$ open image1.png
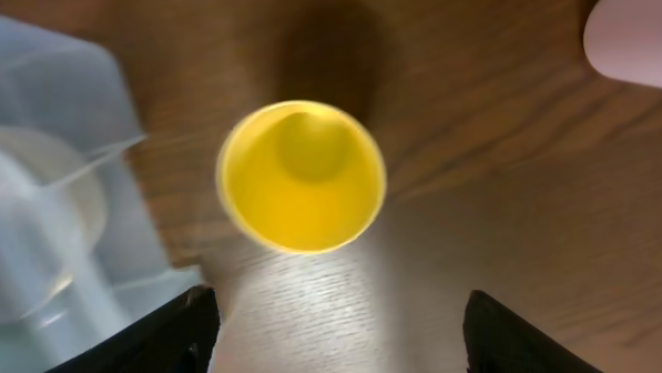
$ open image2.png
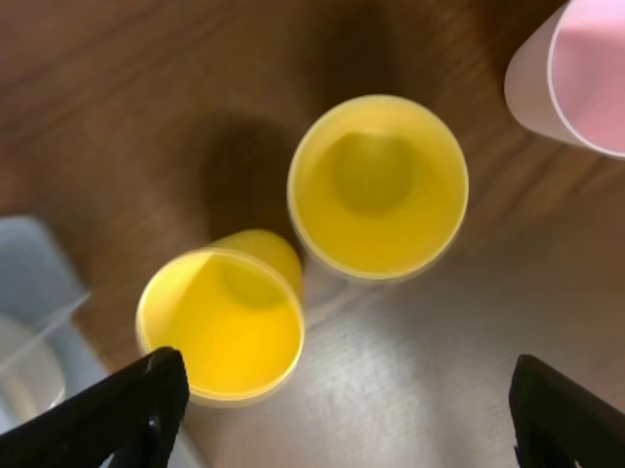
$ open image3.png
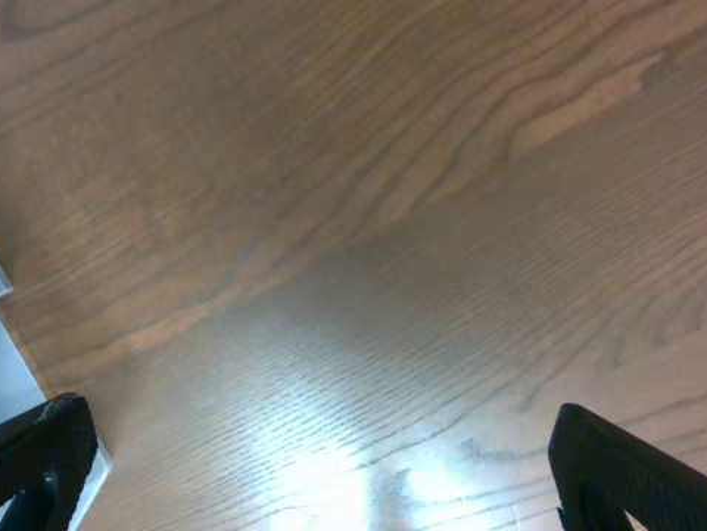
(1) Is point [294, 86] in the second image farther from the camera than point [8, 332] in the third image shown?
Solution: no
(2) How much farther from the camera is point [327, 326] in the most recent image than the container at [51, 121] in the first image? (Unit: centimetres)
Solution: 12.4 cm
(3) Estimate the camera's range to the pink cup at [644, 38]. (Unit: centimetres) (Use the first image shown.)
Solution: 17.1 cm
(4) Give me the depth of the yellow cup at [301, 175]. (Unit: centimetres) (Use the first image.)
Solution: 25.0 cm
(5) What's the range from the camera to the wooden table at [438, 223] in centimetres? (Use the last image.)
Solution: 35.7 cm
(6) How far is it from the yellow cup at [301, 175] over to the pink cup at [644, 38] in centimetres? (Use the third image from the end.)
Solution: 20.1 cm
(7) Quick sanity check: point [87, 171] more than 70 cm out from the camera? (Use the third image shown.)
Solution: no
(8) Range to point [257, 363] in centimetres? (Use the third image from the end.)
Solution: 30.5 cm
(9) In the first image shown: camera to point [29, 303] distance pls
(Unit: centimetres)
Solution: 20.9 cm
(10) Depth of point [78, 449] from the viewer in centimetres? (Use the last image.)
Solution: 8.9 cm
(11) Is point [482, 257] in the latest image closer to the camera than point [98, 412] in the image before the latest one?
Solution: no
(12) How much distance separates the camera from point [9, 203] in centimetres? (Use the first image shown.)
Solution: 13.9 cm
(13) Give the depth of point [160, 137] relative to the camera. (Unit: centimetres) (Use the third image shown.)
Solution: 34.0 cm
